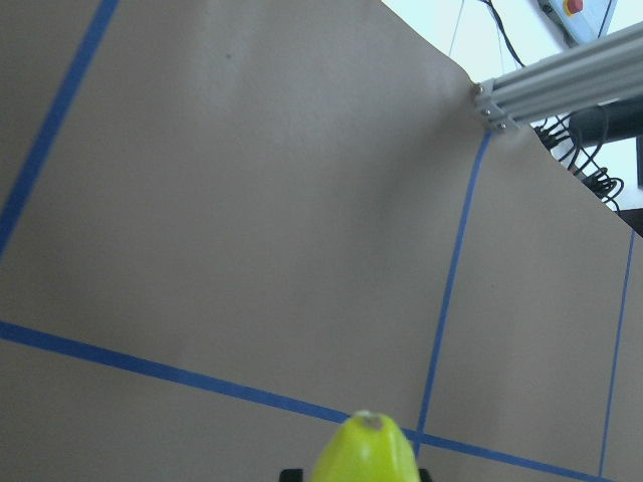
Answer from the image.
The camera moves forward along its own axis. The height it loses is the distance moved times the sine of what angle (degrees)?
56°
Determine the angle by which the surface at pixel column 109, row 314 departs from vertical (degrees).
90°
